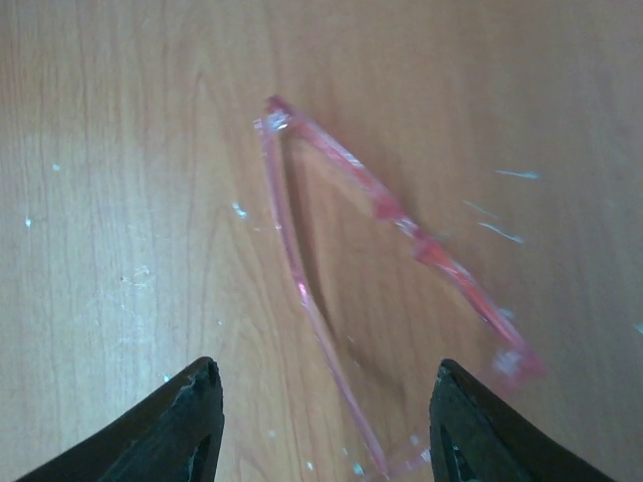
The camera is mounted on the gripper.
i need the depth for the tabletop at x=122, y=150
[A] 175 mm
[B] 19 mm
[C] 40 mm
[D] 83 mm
A
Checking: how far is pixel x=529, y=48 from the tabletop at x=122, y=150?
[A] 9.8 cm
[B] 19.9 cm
B
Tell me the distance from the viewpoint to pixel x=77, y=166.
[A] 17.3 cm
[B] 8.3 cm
A
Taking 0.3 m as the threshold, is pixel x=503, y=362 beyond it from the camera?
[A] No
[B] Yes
A
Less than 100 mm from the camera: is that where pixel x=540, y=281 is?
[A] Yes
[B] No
B
